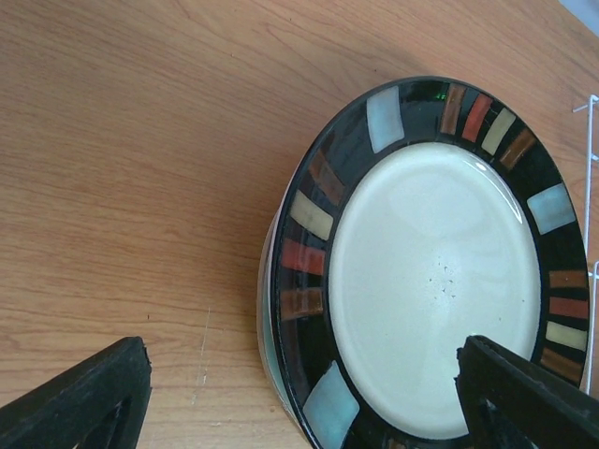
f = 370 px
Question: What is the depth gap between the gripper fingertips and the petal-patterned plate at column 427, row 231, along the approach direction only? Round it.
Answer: around 11 centimeters

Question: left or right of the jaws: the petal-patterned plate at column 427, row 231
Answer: right

